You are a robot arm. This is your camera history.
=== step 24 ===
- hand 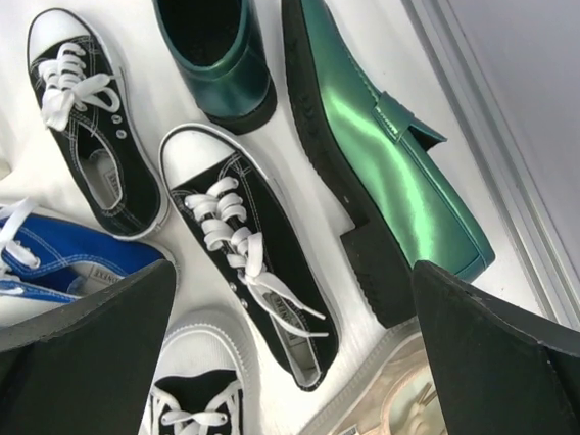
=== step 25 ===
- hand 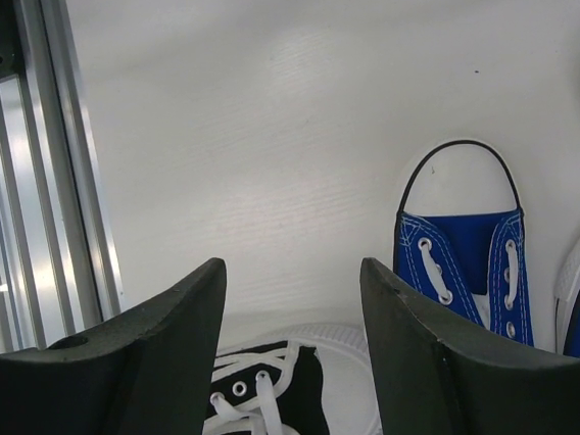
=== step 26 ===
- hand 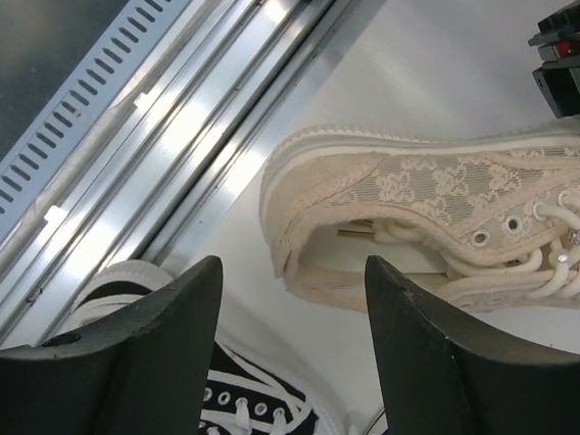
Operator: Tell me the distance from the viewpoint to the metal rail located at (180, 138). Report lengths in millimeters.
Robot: 338
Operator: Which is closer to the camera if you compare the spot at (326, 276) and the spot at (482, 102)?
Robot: spot at (326, 276)
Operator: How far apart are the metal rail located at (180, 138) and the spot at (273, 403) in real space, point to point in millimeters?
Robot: 222
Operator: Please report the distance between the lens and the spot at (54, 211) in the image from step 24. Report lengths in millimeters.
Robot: 402
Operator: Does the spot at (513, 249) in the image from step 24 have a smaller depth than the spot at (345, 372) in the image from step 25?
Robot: No
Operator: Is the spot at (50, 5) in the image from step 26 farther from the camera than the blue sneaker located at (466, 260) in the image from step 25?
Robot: Yes
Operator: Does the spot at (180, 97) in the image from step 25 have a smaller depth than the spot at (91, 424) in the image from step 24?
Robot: No
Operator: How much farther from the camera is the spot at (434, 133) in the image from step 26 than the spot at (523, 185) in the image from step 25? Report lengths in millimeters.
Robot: 75
